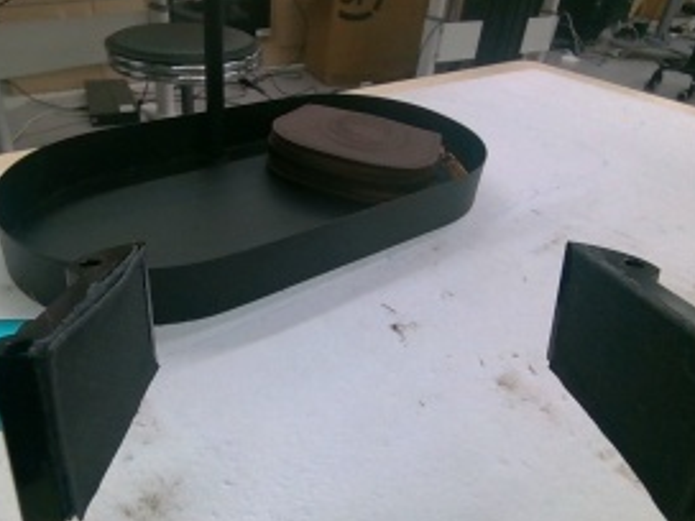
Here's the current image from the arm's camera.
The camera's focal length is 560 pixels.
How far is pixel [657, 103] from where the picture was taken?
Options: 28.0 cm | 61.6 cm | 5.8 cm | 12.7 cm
61.6 cm
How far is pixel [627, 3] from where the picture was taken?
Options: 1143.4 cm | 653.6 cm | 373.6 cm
373.6 cm
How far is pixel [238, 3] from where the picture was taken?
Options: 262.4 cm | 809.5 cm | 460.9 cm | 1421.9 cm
262.4 cm
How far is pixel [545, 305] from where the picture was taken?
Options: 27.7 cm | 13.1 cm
27.7 cm
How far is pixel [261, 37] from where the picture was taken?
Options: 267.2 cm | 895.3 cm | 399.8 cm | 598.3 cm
267.2 cm
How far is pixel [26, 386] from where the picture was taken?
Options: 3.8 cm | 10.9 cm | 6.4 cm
6.4 cm
